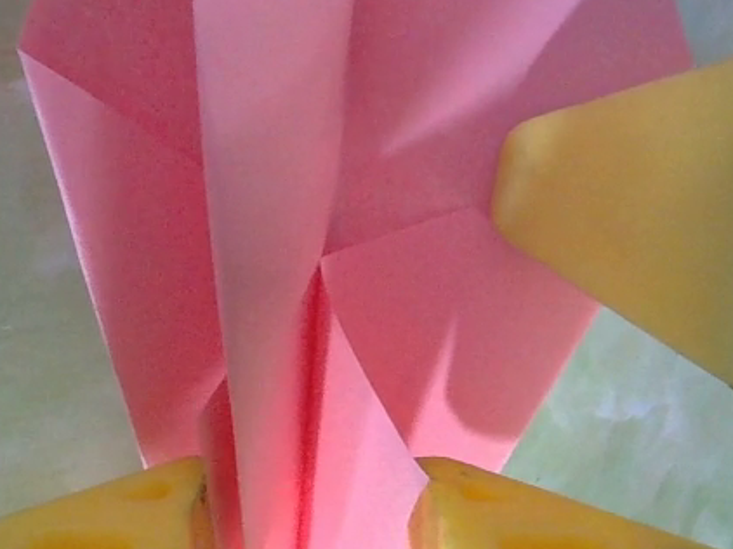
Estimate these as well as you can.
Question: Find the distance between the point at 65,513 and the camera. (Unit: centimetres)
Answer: Approx. 7.2cm

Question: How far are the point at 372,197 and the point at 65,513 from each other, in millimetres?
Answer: Approx. 54mm

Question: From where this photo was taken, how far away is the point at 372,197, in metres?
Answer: Approx. 0.095m

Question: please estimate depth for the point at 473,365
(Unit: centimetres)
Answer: Approx. 10.6cm

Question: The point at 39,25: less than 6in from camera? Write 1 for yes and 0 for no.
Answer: 1

